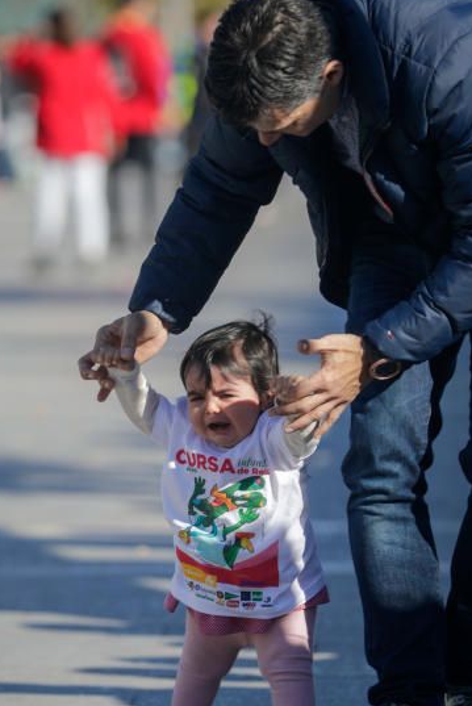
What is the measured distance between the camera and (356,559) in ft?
14.6

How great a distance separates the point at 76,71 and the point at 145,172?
2.50 metres

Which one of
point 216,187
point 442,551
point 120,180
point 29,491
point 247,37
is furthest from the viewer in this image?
point 120,180

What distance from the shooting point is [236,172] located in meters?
4.47

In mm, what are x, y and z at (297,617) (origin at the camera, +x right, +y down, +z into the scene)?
(128, 548, 4443)

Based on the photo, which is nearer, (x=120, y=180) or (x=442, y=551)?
(x=442, y=551)

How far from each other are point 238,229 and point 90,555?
2505 millimetres

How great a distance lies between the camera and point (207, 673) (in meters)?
4.53

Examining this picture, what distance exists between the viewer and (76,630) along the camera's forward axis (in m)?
5.90

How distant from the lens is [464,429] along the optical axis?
9.00 meters

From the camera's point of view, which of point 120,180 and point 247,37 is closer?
point 247,37

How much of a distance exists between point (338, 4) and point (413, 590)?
123cm

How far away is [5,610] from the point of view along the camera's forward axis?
6.14 metres

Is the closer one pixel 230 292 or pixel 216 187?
pixel 216 187

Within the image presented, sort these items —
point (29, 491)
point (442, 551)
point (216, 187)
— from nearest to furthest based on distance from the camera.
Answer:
1. point (216, 187)
2. point (442, 551)
3. point (29, 491)

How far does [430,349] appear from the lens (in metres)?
4.05

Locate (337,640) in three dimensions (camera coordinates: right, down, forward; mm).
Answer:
(268, 762, 5665)

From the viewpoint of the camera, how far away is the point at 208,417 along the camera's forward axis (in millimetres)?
4406

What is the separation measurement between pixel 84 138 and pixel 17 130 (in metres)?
18.4

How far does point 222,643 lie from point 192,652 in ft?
0.24

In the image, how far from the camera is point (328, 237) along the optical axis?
4335 millimetres

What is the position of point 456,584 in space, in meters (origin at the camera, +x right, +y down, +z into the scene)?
(0.46, 0.48, 4.46)

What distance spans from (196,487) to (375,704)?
0.59m
